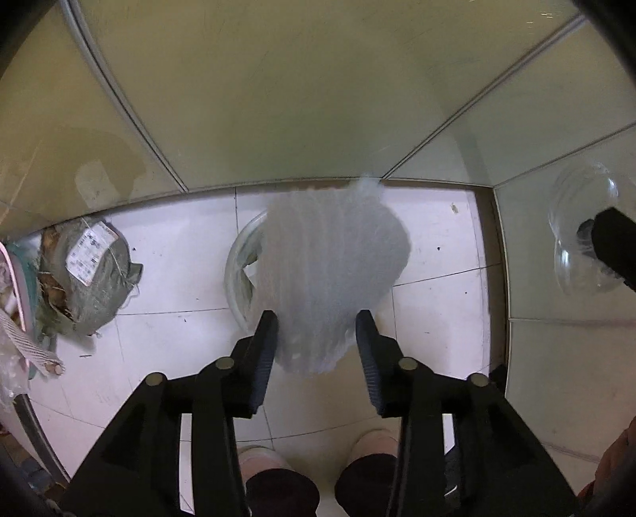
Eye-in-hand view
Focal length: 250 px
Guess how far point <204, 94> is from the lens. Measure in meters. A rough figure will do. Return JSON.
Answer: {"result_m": 0.16}
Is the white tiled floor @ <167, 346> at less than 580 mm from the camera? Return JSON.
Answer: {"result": true}
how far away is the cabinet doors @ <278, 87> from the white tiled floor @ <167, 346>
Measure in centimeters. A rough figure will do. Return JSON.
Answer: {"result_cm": 43}
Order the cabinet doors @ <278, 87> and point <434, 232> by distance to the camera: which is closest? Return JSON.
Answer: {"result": "cabinet doors @ <278, 87>"}
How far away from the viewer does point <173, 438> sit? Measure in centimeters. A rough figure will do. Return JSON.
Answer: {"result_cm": 5}
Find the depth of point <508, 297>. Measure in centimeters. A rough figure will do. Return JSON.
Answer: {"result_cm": 46}
